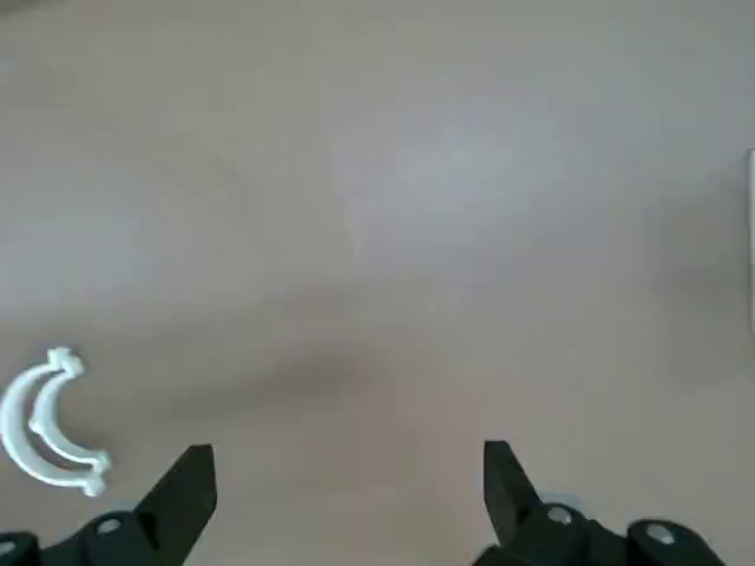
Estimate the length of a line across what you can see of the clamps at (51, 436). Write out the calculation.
Actual size ≈ 16.3 cm
Edge pixels: (32, 367), (65, 486)
Size in pixels = √((65 − 32)² + (486 − 367)²) = 123 px
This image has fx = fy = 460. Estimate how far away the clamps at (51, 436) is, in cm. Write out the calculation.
Distance = focal length × actual size ÷ size in pixels = 460 × 16.3 ÷ 123 = 61.0 cm
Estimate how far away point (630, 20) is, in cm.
54.6
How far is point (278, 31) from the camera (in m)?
0.55
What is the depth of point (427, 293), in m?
0.58
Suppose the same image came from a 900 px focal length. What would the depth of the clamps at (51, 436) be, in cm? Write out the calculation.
Distance = focal length × actual size ÷ size in pixels = 900 × 16.3 ÷ 123 = 119.3 cm
